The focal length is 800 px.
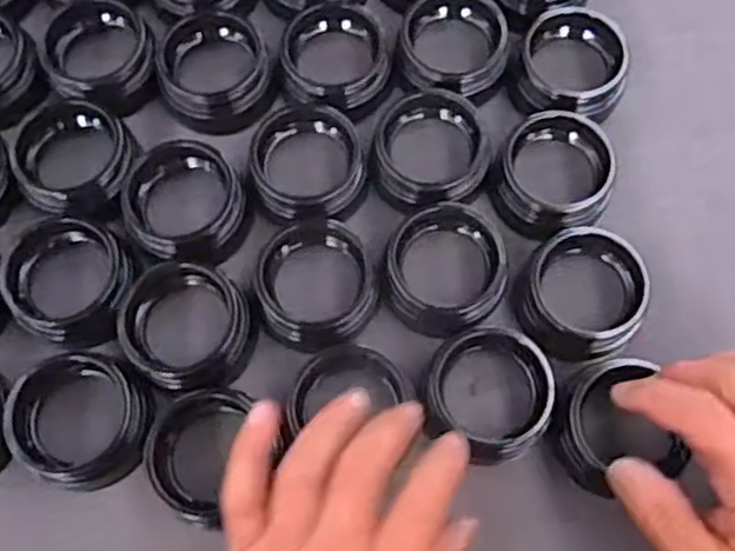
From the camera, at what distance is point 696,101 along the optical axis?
48.5 centimetres

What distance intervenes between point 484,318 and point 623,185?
0.129 meters

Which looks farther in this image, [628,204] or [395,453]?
[628,204]

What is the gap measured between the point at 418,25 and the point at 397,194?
0.327 ft

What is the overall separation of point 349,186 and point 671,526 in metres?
0.240

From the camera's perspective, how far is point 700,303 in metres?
0.449

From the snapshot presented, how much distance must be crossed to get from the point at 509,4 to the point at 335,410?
11.69 inches

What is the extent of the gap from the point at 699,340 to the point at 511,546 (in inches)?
6.27

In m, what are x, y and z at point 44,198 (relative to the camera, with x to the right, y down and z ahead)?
(-0.179, -0.043, 0.444)

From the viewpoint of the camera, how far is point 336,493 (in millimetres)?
311

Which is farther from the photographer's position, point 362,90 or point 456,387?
point 362,90

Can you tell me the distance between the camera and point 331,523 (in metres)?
0.308

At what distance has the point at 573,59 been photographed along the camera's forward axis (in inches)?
19.27

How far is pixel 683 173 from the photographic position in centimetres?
46.2

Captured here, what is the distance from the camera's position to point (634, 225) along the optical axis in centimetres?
47.2

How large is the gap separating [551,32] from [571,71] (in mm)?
35

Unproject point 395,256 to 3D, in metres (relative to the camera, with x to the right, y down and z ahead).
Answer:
(0.015, -0.010, 0.416)

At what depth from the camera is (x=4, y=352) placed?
0.436 meters

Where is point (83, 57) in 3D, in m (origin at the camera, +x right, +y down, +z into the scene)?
(-0.172, -0.132, 0.485)

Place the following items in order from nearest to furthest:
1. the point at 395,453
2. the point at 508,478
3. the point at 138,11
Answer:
the point at 395,453 < the point at 508,478 < the point at 138,11

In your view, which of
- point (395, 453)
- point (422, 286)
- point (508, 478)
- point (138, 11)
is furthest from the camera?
point (138, 11)

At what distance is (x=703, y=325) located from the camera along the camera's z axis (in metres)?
0.446

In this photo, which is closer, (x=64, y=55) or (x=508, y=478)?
(x=508, y=478)
